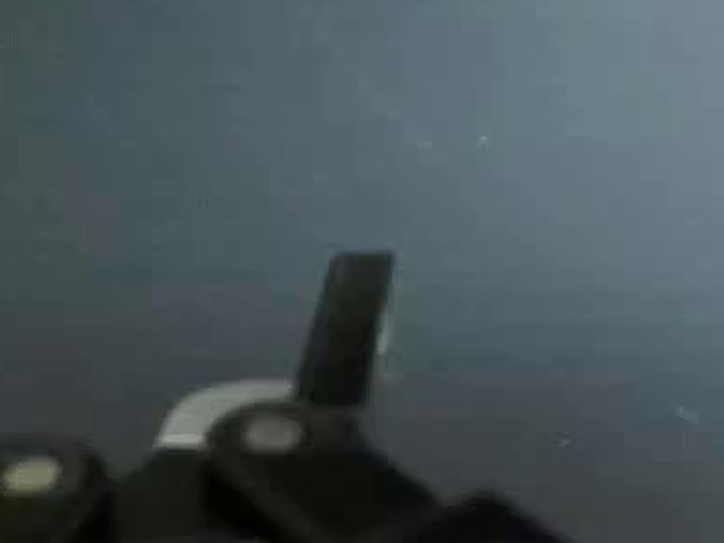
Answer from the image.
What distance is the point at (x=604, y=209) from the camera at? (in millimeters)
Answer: The point at (x=604, y=209) sits about 542 millimeters away.
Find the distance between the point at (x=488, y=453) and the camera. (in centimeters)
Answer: The depth is 57.9 centimeters.
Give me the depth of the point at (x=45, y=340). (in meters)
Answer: About 0.618 meters.
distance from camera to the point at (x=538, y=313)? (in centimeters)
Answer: Roughly 55.9 centimeters from the viewpoint.
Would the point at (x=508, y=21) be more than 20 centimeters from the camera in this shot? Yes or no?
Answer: Yes.
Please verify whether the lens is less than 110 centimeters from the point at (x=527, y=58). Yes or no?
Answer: Yes.
